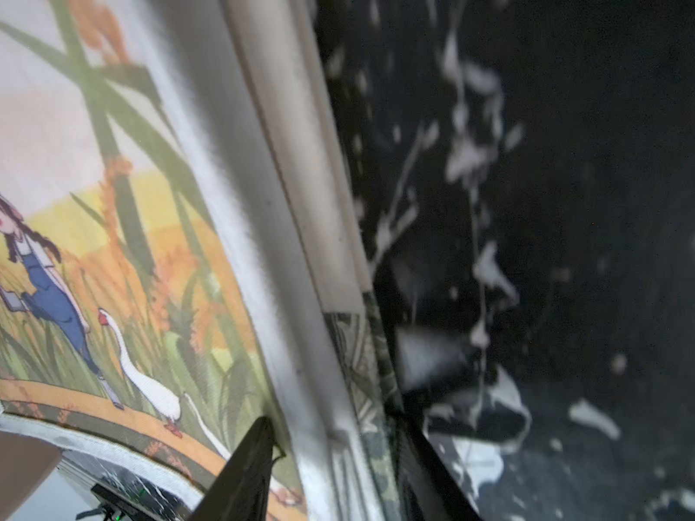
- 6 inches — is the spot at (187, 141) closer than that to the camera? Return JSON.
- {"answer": true}
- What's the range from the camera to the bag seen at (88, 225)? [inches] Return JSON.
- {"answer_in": 3.9}
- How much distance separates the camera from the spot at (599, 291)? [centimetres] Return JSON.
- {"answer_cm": 6.2}
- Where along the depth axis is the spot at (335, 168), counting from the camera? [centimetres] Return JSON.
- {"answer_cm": 6.5}
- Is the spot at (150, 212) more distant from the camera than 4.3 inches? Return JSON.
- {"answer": false}
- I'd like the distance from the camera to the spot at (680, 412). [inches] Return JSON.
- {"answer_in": 2.6}
